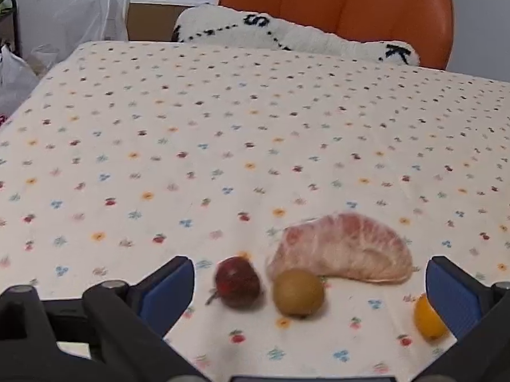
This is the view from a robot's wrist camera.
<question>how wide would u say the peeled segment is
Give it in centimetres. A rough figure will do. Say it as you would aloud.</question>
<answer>Four centimetres</answer>
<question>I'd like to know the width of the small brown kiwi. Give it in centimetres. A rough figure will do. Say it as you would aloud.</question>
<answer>Three centimetres</answer>
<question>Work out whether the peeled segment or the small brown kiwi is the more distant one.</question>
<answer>The peeled segment</answer>
